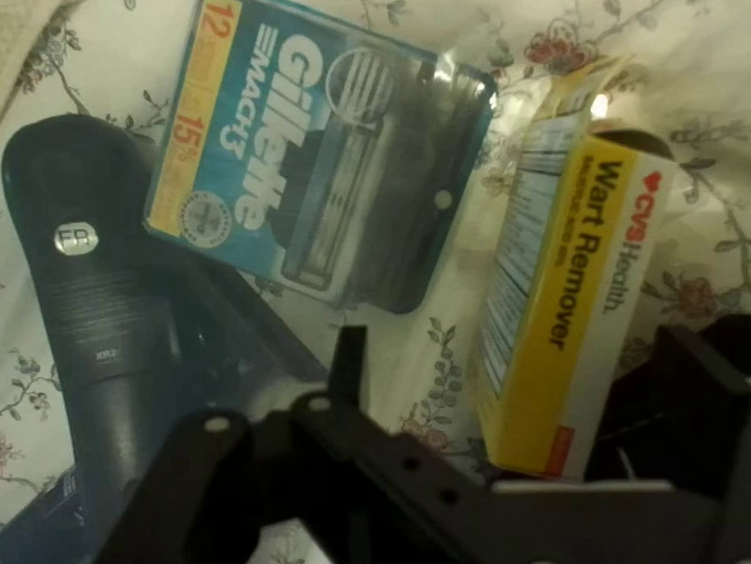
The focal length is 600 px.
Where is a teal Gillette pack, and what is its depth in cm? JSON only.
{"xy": [329, 122], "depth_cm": 20.6}
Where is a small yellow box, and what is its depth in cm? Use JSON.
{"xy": [595, 168], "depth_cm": 14.8}
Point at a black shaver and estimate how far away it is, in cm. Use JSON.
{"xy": [172, 340], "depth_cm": 24.7}
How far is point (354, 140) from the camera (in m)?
0.21
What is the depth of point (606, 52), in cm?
21.0
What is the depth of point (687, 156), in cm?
21.2
